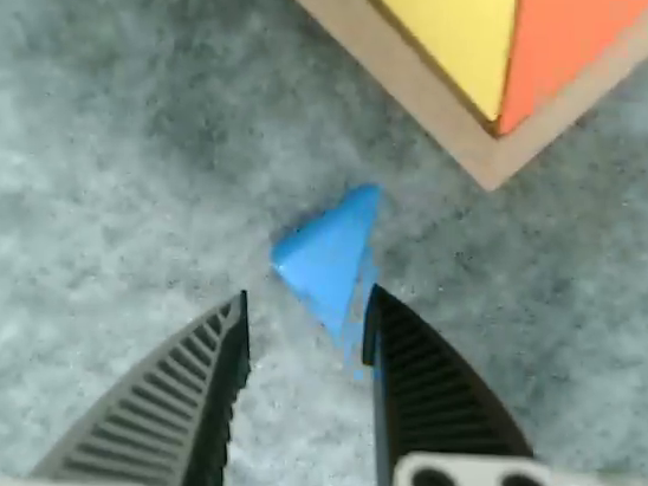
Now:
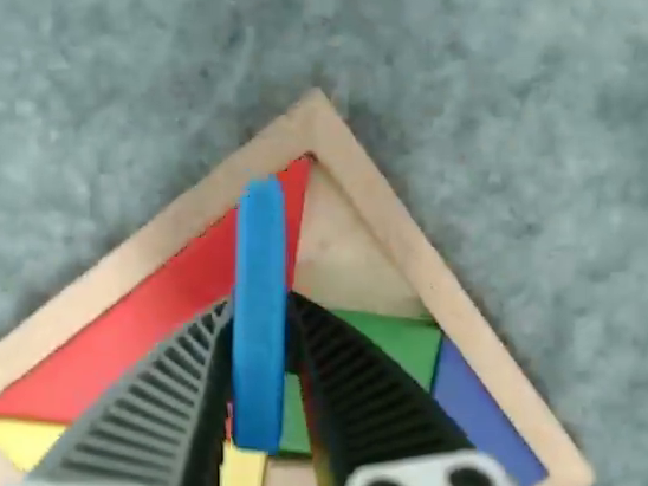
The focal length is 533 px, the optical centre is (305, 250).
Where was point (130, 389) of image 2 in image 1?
on the gripper
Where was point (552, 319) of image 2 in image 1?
out of view
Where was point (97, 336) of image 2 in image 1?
out of view
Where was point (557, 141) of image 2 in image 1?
out of view
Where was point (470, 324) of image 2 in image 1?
out of view
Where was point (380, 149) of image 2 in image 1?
out of view
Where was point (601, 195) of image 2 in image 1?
out of view
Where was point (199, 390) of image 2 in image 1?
on the gripper
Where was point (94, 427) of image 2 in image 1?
on the gripper
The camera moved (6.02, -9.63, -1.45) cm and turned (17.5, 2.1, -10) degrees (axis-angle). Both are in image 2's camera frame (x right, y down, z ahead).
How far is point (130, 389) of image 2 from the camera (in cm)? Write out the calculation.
Same point in image 1: it moves with the camera, so can't triangulate
Depth ≈ 9.4 cm
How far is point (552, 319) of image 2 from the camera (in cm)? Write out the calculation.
Same point in image 1: out of view, so can't triangulate
Depth ≈ 13.7 cm
